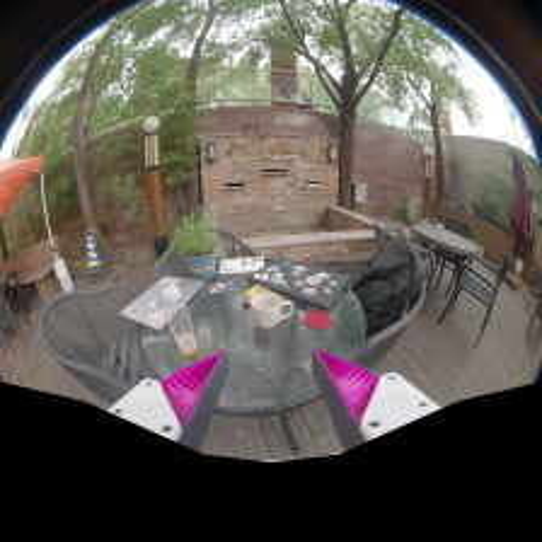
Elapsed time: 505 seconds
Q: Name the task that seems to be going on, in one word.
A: Grasping
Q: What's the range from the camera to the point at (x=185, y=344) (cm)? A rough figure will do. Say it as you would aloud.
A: Fifty-one centimetres.
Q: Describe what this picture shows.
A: A gripper with two pink-lined fingers faces a glass patio table holding a mug, a glass, a potted plant and sticker-covered laptops, with chairs, trees and a stone wall around it.
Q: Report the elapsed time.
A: The elapsed time is 505 seconds.
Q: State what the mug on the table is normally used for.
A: It is normally used for drinking beverages such as coffee or tea.
